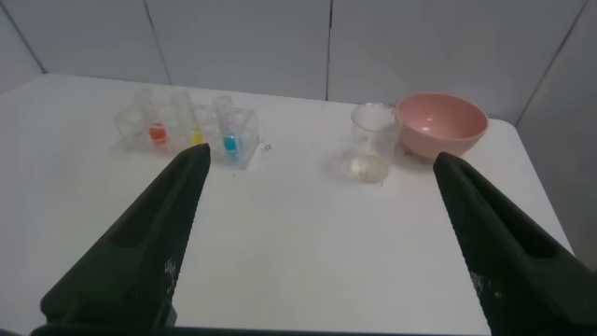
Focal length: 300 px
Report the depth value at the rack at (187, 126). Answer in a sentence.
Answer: Looking through the camera, the rack at (187, 126) is about 564 millimeters away.
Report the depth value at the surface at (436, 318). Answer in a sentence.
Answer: Looking through the camera, the surface at (436, 318) is about 348 millimeters away.
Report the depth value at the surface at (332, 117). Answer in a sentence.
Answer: Looking through the camera, the surface at (332, 117) is about 638 millimeters away.
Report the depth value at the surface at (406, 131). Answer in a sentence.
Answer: Looking through the camera, the surface at (406, 131) is about 500 millimeters away.
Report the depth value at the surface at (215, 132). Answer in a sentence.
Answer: Looking through the camera, the surface at (215, 132) is about 569 millimeters away.
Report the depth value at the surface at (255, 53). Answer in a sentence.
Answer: Looking through the camera, the surface at (255, 53) is about 652 millimeters away.
